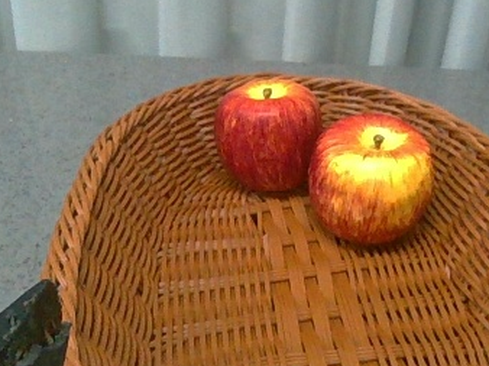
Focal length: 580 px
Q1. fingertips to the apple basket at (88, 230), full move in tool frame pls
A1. left: 3.1 inches, then down: 3.6 inches, then forward: 5.6 inches

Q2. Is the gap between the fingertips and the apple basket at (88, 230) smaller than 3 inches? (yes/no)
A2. no

